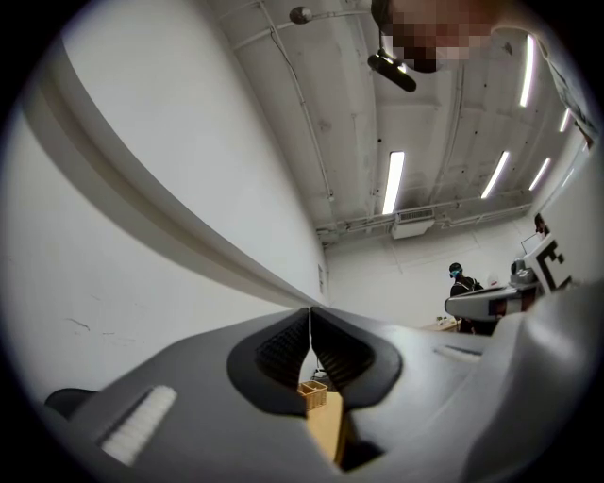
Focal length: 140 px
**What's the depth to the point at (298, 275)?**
1.519 metres

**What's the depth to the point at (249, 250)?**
0.784 metres

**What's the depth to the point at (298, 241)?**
1.772 metres

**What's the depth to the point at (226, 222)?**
0.641 metres

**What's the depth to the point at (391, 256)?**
3.232 metres

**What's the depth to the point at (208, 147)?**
0.555 metres

